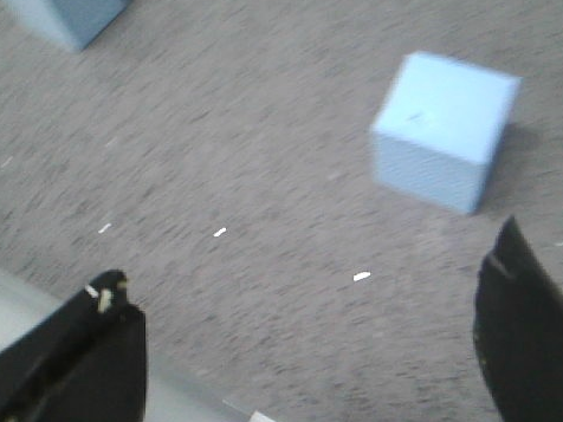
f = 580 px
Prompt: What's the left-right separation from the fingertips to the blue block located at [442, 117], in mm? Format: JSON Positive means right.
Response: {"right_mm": 75}

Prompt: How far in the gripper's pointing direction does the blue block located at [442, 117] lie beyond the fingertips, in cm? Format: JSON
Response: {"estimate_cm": 19.9}

